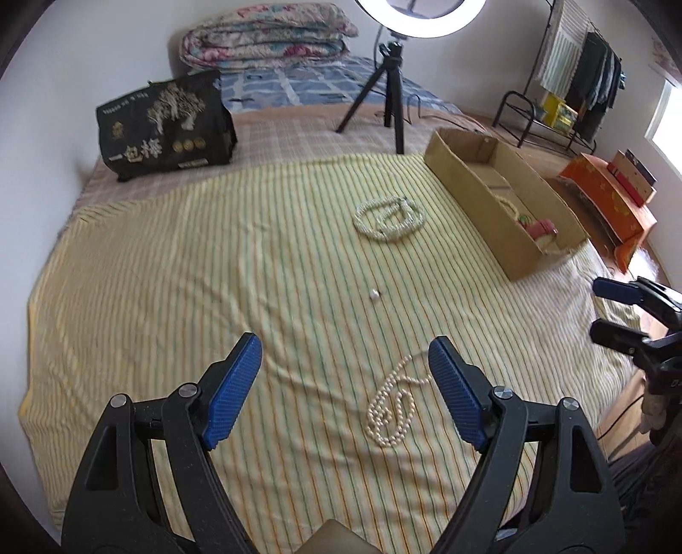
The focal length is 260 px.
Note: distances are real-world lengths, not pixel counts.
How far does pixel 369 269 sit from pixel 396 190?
14.5 centimetres

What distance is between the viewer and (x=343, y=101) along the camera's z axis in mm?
584

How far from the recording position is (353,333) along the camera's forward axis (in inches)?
8.56

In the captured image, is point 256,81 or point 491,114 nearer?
point 256,81

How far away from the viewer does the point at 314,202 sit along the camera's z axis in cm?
30.6

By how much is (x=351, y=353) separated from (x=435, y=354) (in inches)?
4.42

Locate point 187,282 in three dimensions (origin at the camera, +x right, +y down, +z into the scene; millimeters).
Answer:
(-150, 12, 223)

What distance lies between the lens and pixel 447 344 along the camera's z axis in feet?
0.334

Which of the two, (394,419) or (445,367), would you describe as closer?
(445,367)

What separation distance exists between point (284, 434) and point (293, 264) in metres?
0.154

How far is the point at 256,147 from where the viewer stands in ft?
1.238

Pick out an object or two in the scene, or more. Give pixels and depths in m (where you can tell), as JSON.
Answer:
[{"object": "smaller pearl strand", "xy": [400, 403]}, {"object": "coiled white pearl necklace", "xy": [390, 216]}, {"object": "black bag", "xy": [164, 128], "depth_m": 0.273}, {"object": "small earring", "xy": [374, 293], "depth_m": 0.236}, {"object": "tripod", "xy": [390, 81], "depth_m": 0.351}]

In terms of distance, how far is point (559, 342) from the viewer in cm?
22.4

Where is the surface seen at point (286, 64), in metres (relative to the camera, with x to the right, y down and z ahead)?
(-0.236, -0.863, 0.841)

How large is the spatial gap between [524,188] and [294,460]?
49.4 centimetres

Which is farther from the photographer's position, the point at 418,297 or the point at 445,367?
the point at 418,297

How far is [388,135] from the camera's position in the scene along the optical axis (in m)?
0.450

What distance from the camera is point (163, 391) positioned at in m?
0.163
